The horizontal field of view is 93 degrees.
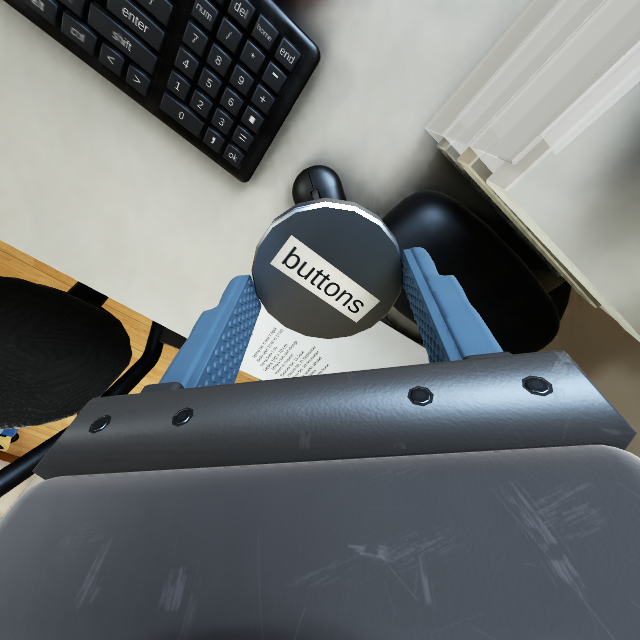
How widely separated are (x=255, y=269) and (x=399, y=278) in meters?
0.07

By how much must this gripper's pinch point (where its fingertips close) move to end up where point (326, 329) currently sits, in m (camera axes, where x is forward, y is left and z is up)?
(0.015, 0.000, -0.025)

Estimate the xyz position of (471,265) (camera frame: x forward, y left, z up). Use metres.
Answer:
(0.293, -0.147, 0.053)

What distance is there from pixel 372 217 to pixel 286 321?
0.07 m

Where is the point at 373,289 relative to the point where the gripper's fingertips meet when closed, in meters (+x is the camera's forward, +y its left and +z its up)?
(-0.001, -0.023, -0.005)

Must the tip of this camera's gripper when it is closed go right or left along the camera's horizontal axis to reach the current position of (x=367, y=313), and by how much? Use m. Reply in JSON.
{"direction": "right", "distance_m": 0.021}

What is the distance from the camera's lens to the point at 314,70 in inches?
10.47

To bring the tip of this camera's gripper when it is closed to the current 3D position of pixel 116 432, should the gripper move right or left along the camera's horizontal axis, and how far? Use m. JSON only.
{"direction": "left", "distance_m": 0.048}

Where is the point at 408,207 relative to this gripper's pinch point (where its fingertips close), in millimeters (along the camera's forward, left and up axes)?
(139, -82, 88)

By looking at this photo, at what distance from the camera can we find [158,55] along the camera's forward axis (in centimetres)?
25.9

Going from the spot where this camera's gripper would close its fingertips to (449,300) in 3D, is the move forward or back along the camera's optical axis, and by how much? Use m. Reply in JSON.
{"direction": "back", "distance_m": 0.050}

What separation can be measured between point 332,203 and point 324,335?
71 millimetres

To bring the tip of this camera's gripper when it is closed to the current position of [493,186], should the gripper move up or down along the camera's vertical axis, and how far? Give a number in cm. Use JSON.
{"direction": "up", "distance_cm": 6.6}

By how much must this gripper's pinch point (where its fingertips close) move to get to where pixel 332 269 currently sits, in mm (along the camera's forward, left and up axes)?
(-7, -2, 4)

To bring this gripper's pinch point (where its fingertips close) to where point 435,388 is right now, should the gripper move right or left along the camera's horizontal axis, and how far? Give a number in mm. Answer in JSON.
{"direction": "right", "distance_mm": 19}

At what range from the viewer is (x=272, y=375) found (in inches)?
19.65

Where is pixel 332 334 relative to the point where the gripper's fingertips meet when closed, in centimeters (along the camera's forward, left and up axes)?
(1.7, -0.3, -2.8)

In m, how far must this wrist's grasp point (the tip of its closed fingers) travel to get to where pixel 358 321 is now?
0.03

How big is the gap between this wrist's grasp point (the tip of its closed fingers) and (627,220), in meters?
0.20

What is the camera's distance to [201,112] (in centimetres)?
27.8
